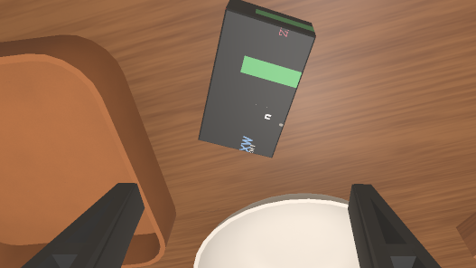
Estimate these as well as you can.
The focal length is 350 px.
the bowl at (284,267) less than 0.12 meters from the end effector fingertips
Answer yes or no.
No.
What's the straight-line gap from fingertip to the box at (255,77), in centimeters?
9.5 centimeters.
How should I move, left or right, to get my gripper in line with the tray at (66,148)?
Left.
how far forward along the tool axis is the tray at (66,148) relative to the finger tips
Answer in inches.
4.5 inches.
